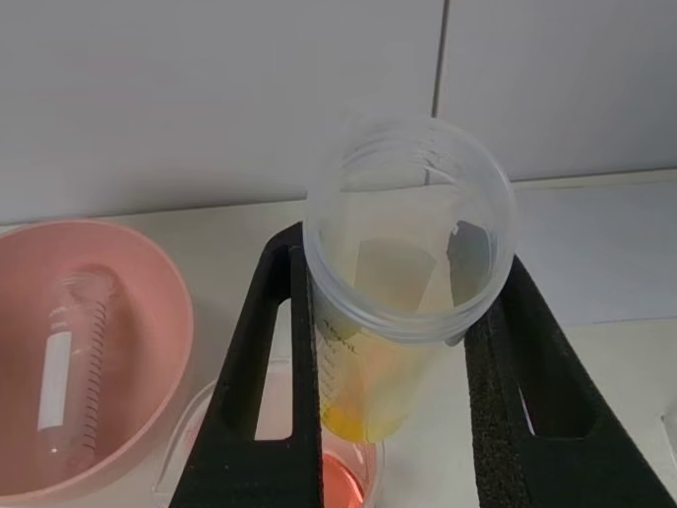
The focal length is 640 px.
Question: what is distance of the spot at (x=275, y=496) to the camera
Answer: about 7.2 cm

Question: Please tell me the depth of the spot at (x=611, y=202) as seen from the camera.
Answer: about 42.8 cm

Question: Is the spot at (x=18, y=96) farther from the camera than the spot at (x=523, y=178)? Write 1 for yes and 0 for no.
Answer: 0

Question: Along the viewing direction, how far away is the spot at (x=574, y=424)?
Answer: about 8.4 cm

Question: Roughly how far is the spot at (x=18, y=96) from the spot at (x=556, y=236) in the actual scene?
Answer: about 33.6 cm

Question: Let me know the depth of the spot at (x=556, y=236).
Answer: about 41.4 cm

